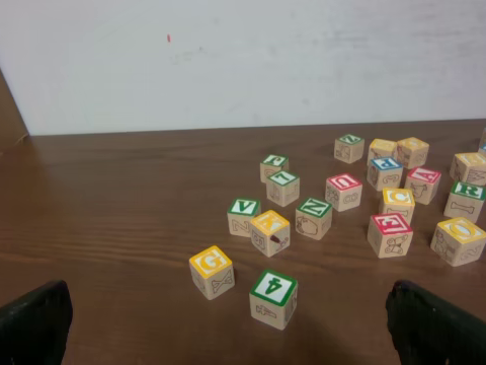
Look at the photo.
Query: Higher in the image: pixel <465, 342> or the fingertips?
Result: the fingertips
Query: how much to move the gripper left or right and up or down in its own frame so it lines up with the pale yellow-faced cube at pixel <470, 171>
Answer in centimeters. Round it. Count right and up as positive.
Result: 29, -9
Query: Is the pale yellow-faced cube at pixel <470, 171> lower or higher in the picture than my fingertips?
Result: higher
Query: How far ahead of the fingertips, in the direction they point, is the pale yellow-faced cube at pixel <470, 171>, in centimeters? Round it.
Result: 28
